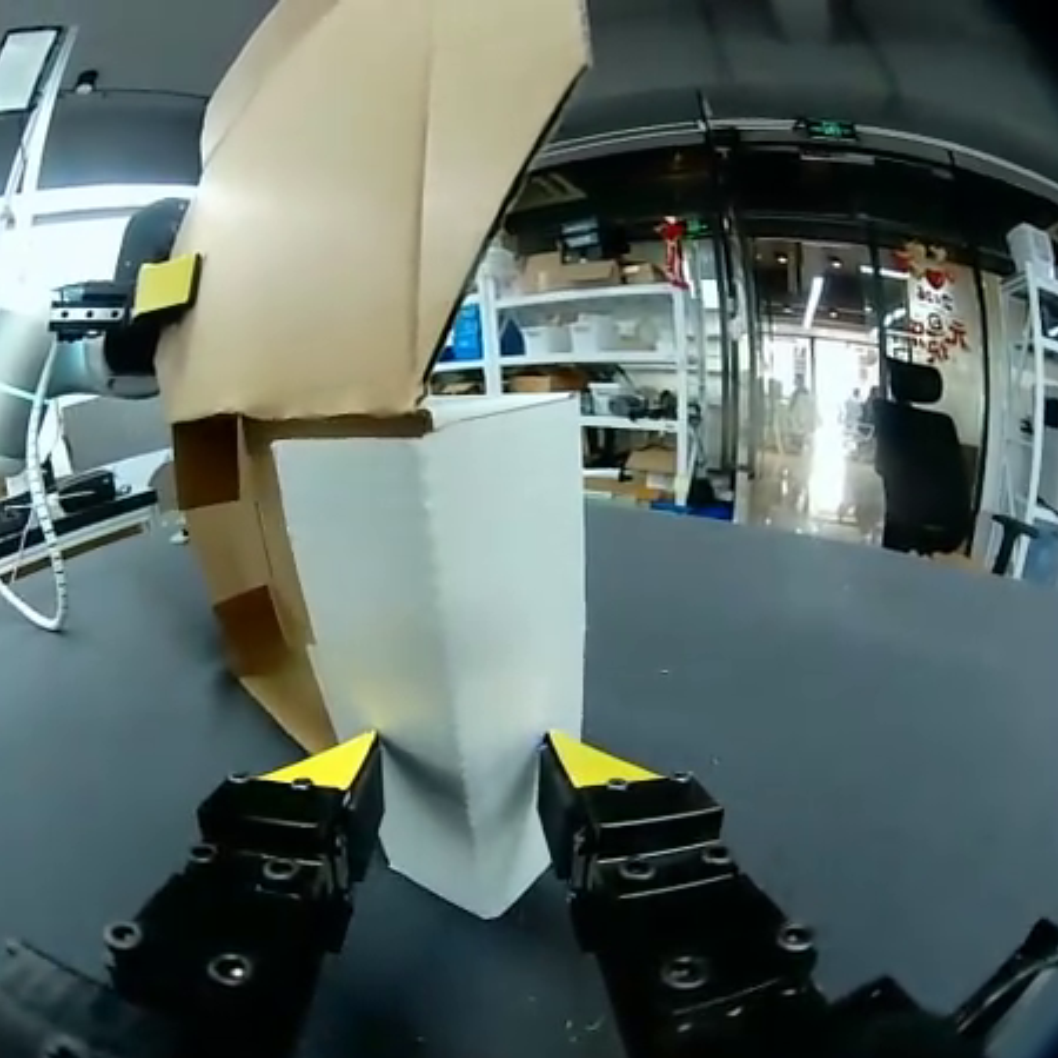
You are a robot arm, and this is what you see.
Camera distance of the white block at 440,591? Roughly 78mm.
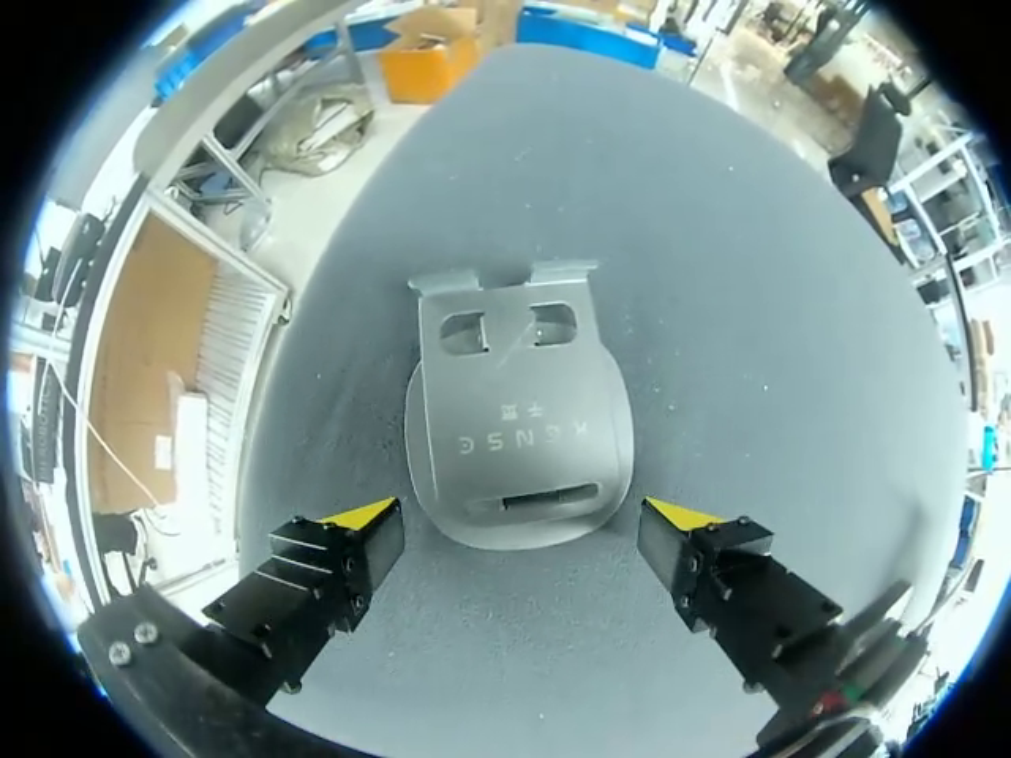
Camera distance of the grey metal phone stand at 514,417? Roughly 103mm.
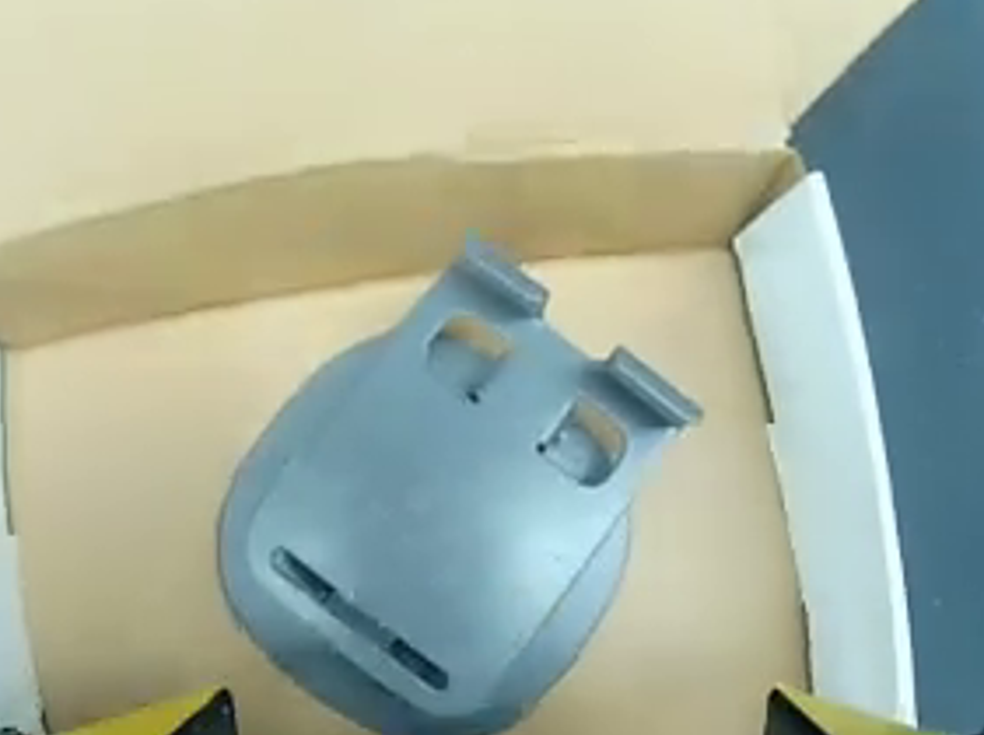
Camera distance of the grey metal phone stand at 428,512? Roughly 149mm.
